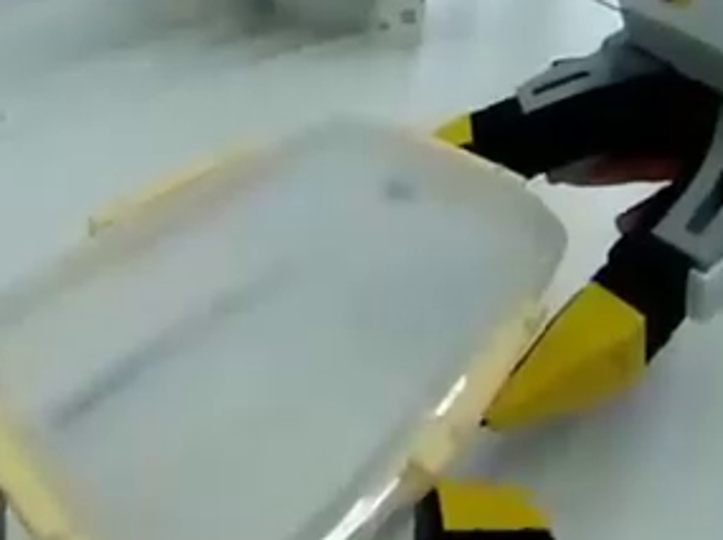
Work out how far point <219, 41> is from the camera's viewpoint.
A) 14cm
B) 49cm
C) 26cm
D) 90cm

B

Tell me how far it is between point <19, 54> and point <488, 95>.
A) 204cm
B) 422cm
C) 98cm
D) 47cm

D

dist point <551, 450> to point <171, 24>?
A) 56cm
B) 118cm

A

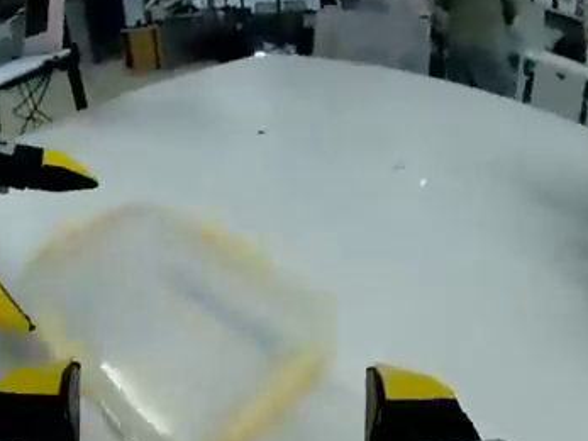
Work out how far point <31, 336> is from the camera's viewpoint.
A) 14cm
B) 6cm
C) 21cm
D) 9cm

C

Tell me how far it is between point <161, 168> and point <31, 336>.
A) 28cm
B) 17cm
C) 44cm
D) 71cm

A

dist point <22, 148> to point <478, 202>?
A) 44cm
B) 75cm

A

